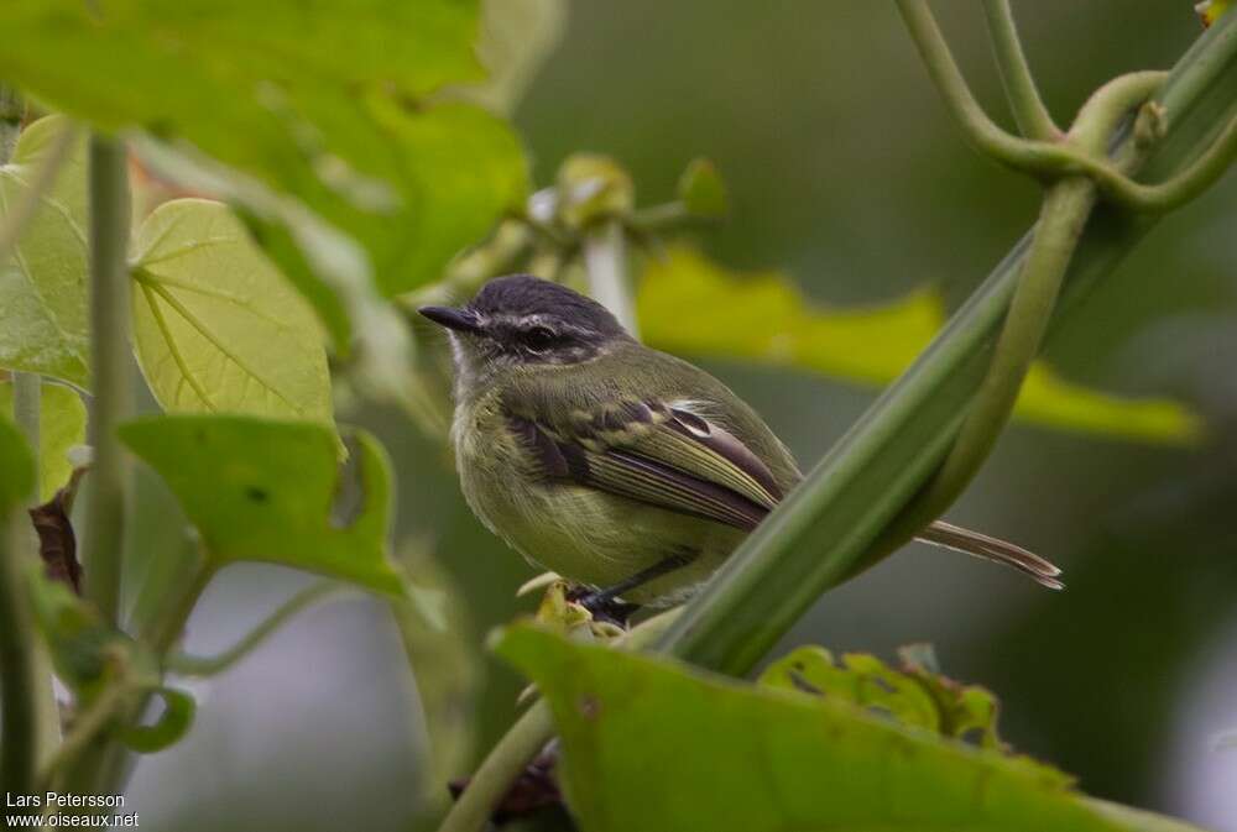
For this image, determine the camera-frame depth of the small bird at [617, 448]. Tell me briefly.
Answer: Close to 17.8 inches.
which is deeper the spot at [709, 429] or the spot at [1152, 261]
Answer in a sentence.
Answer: The spot at [1152, 261] is farther.
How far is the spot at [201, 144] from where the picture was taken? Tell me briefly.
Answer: Maybe 9.3 inches.
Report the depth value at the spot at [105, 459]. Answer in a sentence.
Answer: That's 9.5 inches.
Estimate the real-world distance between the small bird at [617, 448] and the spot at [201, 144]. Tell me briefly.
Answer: About 8.7 inches apart.
